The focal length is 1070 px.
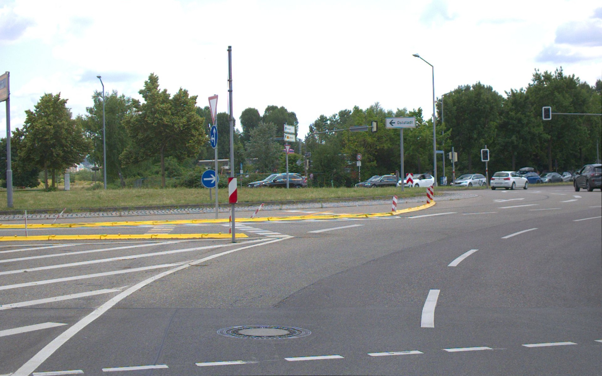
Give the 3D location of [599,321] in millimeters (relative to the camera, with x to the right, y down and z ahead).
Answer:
(3000, 1359, 10725)

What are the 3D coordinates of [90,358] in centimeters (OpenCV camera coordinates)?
(-163, 136, 842)

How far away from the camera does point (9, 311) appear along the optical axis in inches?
436

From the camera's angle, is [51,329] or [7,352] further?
[51,329]

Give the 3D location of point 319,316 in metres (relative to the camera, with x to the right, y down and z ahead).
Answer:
(0.21, 1.32, 10.77)

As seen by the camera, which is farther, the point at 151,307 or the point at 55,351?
the point at 151,307

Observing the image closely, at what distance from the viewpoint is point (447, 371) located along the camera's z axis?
7990 millimetres

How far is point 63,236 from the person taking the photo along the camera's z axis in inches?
833

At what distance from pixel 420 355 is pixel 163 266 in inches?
302

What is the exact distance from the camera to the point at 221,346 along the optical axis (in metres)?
8.96

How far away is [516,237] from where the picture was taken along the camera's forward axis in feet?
72.3

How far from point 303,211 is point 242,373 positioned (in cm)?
2331

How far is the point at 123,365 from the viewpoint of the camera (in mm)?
8037

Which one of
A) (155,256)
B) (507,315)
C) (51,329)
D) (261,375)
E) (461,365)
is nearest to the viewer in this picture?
(261,375)

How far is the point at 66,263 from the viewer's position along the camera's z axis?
16320 mm

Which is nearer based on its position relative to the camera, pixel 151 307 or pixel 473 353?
pixel 473 353

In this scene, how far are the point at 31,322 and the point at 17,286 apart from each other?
2956 mm

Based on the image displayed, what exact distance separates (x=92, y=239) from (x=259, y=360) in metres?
13.2

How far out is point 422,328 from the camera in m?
10.1

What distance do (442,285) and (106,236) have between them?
31.1 feet

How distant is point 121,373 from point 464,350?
2.91 m

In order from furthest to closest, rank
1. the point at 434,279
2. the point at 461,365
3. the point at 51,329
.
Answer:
the point at 434,279, the point at 51,329, the point at 461,365

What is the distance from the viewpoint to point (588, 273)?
15.3 meters
